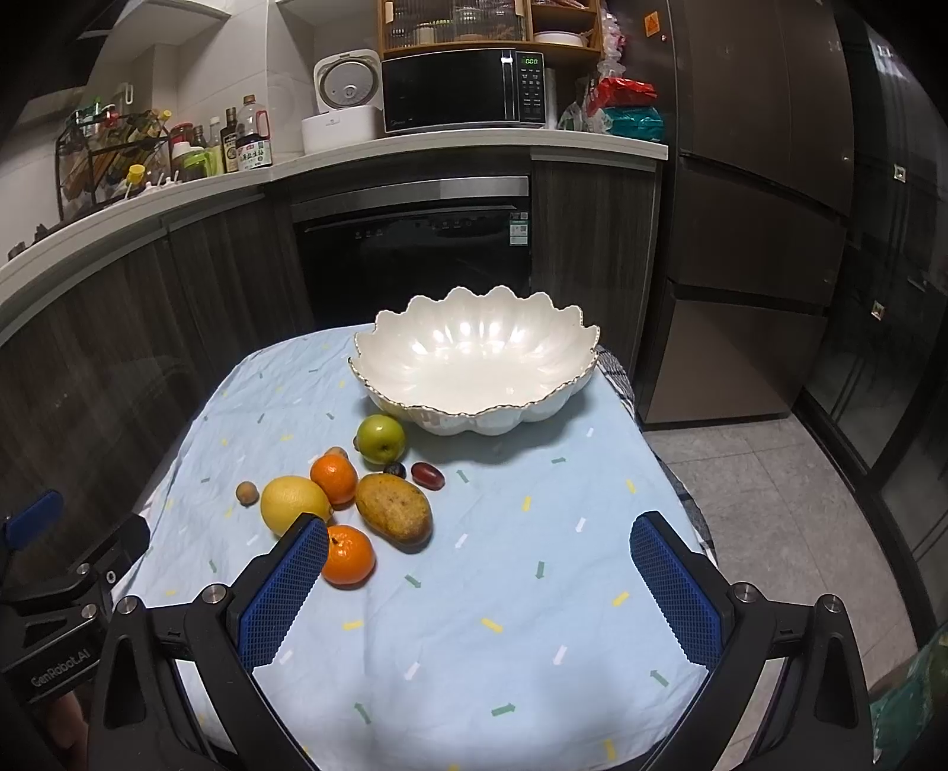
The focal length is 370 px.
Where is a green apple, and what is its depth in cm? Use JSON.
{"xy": [381, 438], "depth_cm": 32.9}
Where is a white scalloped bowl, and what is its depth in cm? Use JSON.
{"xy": [475, 362], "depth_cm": 47.8}
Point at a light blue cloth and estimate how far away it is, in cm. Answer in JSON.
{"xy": [475, 624], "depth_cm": 22.0}
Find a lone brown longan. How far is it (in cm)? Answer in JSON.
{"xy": [247, 493], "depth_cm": 29.9}
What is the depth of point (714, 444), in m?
1.001
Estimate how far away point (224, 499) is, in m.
0.305
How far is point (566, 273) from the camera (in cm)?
87.2
